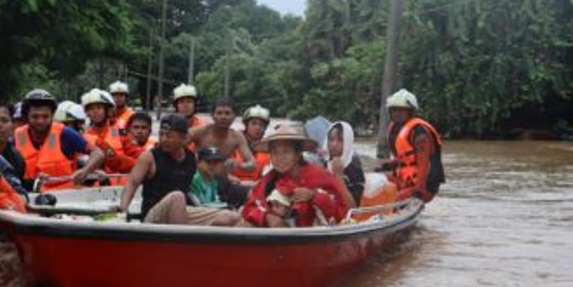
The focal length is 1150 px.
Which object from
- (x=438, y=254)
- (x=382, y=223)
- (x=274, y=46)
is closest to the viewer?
(x=382, y=223)

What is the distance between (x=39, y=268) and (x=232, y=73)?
5089 centimetres

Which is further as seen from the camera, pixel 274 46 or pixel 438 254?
pixel 274 46

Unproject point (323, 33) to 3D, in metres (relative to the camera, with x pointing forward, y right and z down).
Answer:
(43.70, 1.33, -4.10)

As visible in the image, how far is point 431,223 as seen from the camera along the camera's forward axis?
12573mm

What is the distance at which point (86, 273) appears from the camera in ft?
20.5

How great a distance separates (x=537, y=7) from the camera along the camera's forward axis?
32.8 metres

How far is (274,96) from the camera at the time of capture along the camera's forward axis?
52892 mm

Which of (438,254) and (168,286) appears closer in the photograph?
(168,286)

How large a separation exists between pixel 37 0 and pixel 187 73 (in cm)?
4065

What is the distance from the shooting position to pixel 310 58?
43.8 m

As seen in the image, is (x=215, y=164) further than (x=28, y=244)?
Yes

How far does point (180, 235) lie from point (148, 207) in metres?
1.14

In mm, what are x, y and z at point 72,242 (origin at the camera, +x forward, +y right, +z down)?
(6078, -1146, 532)

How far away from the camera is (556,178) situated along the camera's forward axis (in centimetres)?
1950

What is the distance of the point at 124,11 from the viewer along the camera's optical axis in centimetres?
3196

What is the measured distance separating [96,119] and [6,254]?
358 centimetres

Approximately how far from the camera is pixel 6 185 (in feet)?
21.4

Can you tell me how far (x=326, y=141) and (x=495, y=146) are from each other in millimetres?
20766

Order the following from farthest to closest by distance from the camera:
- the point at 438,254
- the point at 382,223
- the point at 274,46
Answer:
the point at 274,46 → the point at 438,254 → the point at 382,223

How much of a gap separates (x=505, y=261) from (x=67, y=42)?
67.3 feet

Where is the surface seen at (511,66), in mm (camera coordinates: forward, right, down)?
(32563, 6082, -2077)

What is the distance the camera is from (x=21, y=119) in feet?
31.2
